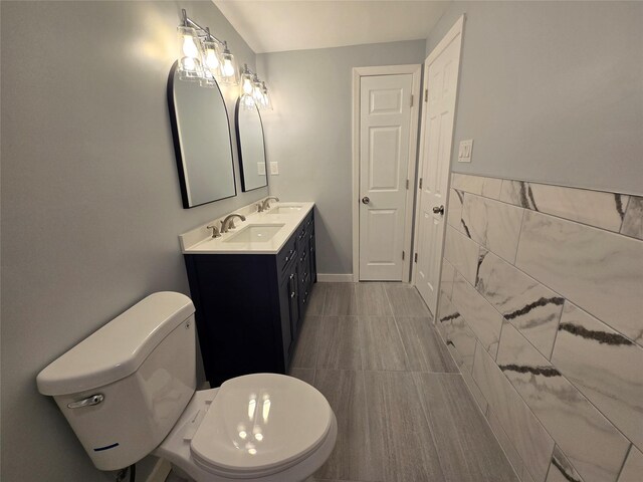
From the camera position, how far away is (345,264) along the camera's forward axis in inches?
116

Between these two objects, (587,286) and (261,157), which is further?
(261,157)

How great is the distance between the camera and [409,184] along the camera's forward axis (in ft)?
8.51

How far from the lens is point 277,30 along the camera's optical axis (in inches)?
81.2

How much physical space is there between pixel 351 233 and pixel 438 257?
39.6 inches

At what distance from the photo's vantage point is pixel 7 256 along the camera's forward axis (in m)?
0.63

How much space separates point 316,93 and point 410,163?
1109mm

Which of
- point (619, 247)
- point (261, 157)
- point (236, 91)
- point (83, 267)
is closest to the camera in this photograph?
point (619, 247)

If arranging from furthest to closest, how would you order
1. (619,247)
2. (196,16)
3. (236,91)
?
(236,91), (196,16), (619,247)

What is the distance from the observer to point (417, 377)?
166 cm

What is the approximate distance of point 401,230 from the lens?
2.75m

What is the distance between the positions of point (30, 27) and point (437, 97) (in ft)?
7.19

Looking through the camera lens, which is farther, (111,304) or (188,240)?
(188,240)

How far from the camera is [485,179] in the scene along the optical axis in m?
1.33

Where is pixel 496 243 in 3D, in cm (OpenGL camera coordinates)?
(82, -1, -124)

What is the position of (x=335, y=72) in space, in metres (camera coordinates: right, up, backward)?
(0.13, 1.56, -2.44)

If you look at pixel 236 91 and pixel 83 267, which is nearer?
pixel 83 267

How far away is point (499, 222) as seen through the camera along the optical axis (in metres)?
1.21

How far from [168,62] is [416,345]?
7.46ft

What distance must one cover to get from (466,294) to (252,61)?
259cm

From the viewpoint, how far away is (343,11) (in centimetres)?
184

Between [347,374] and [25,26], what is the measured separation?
197 cm

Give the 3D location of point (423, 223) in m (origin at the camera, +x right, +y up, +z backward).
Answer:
(0.94, 0.16, -2.42)
